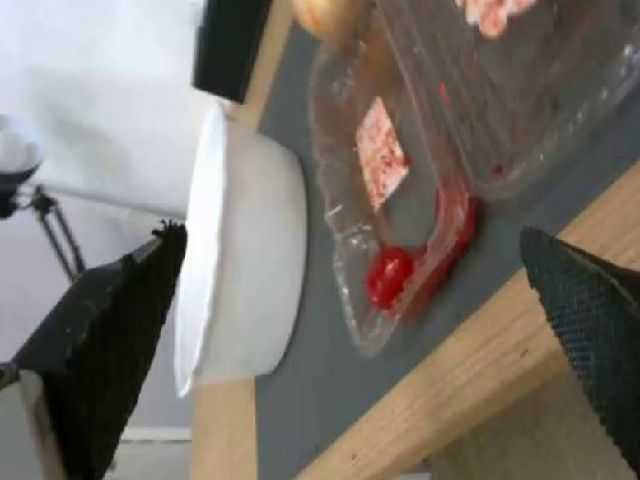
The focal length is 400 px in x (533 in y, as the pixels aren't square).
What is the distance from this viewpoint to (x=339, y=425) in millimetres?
316

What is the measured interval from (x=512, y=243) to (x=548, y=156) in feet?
0.111

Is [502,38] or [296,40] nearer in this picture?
[502,38]

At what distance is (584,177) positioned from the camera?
0.157 metres

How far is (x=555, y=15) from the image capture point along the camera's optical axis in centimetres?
16.9

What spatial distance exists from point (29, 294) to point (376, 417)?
1.170 meters

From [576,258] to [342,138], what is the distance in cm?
22.4

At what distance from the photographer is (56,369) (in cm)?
7.4

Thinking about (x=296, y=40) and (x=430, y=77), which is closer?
(x=430, y=77)

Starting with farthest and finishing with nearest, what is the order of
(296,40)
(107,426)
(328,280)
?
(296,40)
(328,280)
(107,426)

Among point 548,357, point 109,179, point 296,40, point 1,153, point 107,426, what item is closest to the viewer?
point 107,426

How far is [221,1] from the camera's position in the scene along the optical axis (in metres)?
0.620

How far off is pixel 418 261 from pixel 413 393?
0.070 metres

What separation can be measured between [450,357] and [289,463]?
0.792 ft

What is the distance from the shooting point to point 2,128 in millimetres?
717

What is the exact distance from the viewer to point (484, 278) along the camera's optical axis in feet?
0.648

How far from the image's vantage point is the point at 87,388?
0.262 feet

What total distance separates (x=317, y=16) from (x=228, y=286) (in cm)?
19.1

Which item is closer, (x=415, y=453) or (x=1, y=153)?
(x=415, y=453)

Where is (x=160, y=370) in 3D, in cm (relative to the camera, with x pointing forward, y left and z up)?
(117.9, 47.1, -29.0)

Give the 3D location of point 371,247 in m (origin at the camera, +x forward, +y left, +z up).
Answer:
(0.258, -0.033, -0.003)

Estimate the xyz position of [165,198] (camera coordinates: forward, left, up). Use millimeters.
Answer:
(1046, 403, 81)

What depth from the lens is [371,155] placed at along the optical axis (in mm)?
278
